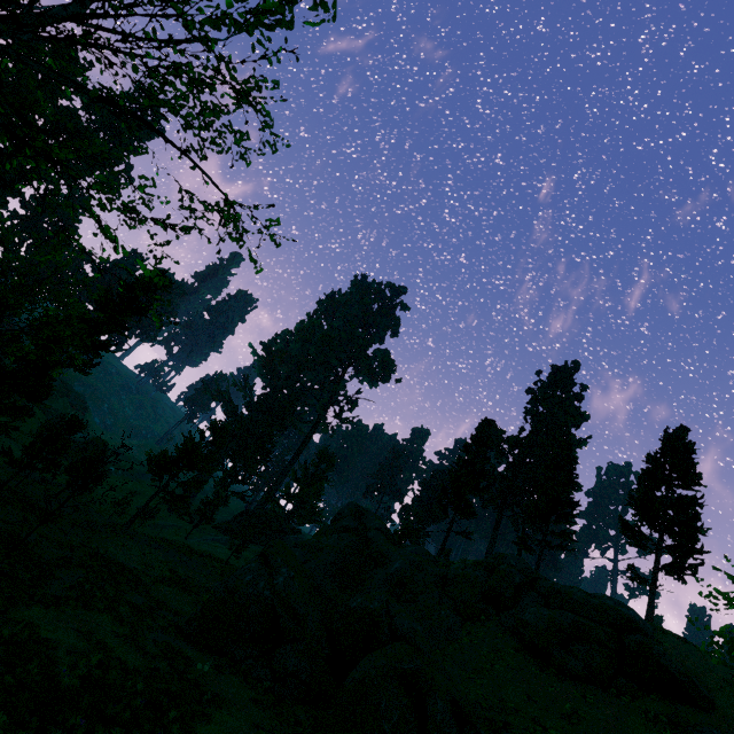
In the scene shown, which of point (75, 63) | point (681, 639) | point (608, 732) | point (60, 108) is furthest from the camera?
point (60, 108)

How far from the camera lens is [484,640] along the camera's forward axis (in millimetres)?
21438

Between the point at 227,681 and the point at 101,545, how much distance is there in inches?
602

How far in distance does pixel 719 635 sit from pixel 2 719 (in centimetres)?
1195

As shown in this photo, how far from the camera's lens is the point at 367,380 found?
2950 inches

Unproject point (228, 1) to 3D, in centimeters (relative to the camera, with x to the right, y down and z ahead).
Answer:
(-281, -743, 747)

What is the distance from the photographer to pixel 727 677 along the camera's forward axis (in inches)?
710

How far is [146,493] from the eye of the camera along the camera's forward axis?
57.4 metres

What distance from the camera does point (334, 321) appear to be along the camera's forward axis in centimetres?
7656

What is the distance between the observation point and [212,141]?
9.99m

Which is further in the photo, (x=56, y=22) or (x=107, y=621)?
(x=107, y=621)

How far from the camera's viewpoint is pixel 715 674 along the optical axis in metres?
17.8

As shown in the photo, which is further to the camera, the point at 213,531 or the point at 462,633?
the point at 213,531

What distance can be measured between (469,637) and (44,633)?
21.1 m

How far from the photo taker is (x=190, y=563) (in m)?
29.3

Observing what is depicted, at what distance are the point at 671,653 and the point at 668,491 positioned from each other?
1327cm

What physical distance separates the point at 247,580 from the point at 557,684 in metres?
15.8

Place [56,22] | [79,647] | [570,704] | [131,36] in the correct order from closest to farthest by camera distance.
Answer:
[56,22]
[131,36]
[79,647]
[570,704]

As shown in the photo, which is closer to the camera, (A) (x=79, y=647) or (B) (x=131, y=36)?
(B) (x=131, y=36)

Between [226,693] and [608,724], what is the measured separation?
16071 mm

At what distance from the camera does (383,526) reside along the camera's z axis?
33.9m

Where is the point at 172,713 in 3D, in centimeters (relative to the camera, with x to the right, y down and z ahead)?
(-485, 866, 916)

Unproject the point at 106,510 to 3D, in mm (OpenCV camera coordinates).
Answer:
(-30393, 16766, 42750)
